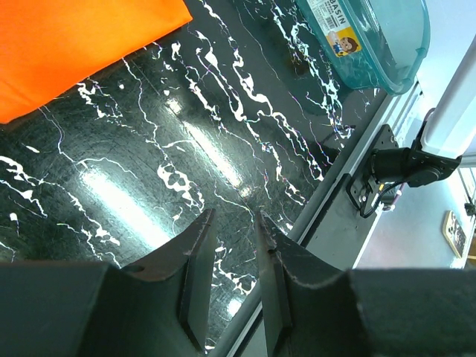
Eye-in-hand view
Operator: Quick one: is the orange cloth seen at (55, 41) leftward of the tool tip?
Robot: Yes.
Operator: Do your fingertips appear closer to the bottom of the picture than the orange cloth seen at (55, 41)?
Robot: Yes.
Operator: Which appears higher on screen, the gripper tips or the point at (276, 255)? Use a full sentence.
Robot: The gripper tips are higher in the photo.
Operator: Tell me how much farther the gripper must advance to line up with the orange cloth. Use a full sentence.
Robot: Looking down the gripper's axis, the fingertips are behind the orange cloth by 6.5 inches.
